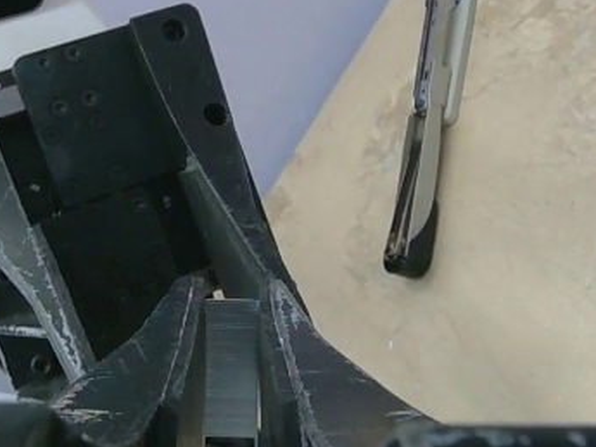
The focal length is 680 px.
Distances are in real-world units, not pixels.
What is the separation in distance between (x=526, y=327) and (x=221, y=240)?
30.8 centimetres

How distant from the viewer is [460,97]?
1.878 ft

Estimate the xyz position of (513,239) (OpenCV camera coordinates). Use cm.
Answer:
(14.5, 1.0, 47.2)

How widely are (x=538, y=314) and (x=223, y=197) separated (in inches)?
12.22

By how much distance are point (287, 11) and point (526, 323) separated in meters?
0.426

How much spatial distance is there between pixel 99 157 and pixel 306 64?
1.849 feet

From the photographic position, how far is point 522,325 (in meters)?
0.440

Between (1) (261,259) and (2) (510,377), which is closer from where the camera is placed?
(1) (261,259)

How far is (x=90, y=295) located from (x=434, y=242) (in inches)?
14.29

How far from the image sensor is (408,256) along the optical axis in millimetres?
511

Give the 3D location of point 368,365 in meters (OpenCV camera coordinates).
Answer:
(0.053, 0.109, 0.531)

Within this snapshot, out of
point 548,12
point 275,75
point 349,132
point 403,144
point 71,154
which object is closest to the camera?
point 71,154

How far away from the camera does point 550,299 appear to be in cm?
43.2

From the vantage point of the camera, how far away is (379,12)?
0.753 m

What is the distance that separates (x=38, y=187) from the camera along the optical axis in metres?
0.204

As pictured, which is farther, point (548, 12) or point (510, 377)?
point (548, 12)

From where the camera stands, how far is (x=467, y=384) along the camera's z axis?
454 mm

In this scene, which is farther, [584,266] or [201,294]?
[584,266]

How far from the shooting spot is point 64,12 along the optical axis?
0.728 feet

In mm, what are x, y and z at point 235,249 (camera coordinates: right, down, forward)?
(-16, 7, 175)

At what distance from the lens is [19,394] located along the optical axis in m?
0.200

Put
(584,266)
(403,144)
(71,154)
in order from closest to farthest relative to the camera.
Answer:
(71,154) < (584,266) < (403,144)

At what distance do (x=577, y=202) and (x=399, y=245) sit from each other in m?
0.127
